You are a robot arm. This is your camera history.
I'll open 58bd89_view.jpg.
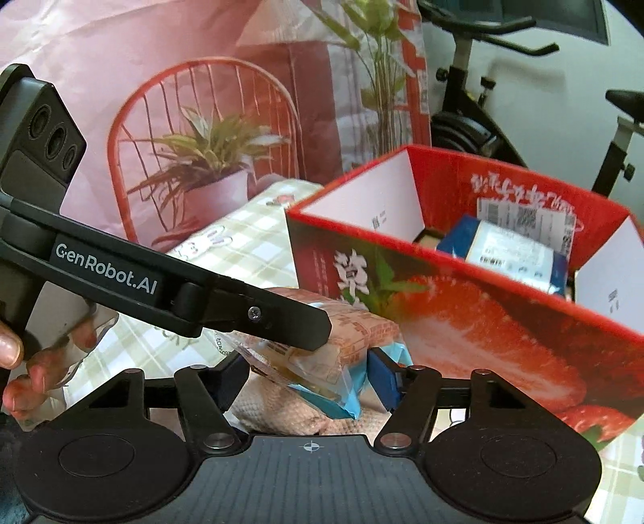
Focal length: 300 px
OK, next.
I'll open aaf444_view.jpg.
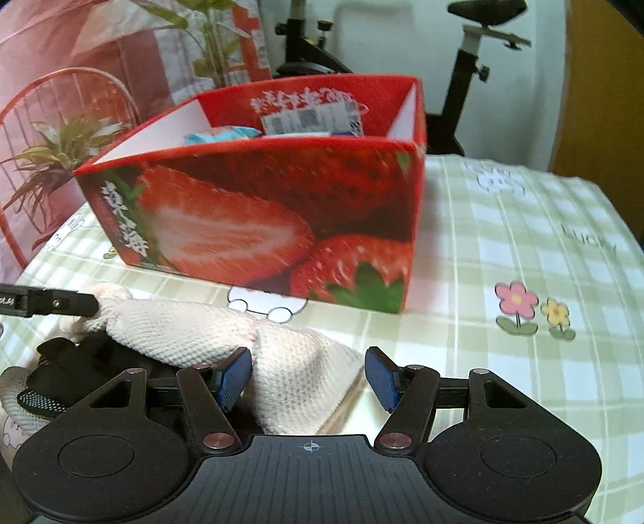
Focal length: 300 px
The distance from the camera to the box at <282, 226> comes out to 18.3 centimetres.
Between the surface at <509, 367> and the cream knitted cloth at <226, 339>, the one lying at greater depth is the surface at <509, 367>.
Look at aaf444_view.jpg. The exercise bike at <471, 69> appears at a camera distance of 59.9 centimetres.
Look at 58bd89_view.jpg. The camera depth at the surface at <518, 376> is 14.9 centimetres.
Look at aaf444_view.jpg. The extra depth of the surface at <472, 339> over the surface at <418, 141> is 6.4 centimetres.
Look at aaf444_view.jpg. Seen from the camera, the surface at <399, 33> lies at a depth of 81.5 centimetres.
